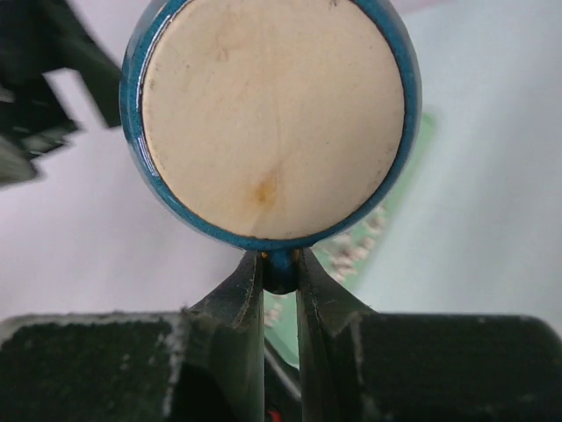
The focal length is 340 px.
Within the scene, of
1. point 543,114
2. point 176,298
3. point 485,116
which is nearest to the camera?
point 543,114

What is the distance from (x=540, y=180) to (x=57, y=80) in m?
0.713

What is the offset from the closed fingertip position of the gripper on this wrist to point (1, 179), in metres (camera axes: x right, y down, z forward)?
(-0.143, -0.034, 0.023)

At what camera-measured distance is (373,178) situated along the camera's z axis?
0.087m

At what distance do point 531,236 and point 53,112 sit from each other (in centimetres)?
46.0

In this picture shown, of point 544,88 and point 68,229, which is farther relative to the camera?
point 68,229

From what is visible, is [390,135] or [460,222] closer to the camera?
[390,135]

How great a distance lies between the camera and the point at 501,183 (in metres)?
0.409

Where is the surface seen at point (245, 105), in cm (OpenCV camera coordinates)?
(-0.9, -2.5, 7.8)

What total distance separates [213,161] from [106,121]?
0.224 m

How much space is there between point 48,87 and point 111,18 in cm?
41.9

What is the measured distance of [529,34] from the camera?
466mm

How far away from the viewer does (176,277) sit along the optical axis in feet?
2.466

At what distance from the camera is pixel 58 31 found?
0.780ft

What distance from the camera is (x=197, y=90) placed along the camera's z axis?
7.6 centimetres

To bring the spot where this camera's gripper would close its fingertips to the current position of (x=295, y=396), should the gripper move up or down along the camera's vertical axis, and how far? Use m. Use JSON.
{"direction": "down", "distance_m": 0.253}

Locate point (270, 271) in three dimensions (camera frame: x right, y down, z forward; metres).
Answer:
(-0.005, 0.020, 0.119)

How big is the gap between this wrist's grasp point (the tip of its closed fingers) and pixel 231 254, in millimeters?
670

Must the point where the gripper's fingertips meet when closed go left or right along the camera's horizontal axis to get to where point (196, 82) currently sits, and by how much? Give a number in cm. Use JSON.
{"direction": "left", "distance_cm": 1.8}

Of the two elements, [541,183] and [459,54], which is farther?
[459,54]

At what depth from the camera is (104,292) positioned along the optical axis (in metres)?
0.688

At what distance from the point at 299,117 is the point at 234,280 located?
5.1cm

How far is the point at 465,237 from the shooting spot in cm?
41.4

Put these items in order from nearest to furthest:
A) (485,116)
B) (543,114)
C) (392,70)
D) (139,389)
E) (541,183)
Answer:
(139,389) < (392,70) < (541,183) < (543,114) < (485,116)

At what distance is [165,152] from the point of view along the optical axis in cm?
8.1

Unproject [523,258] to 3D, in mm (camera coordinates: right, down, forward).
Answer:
(251, 48, 357)
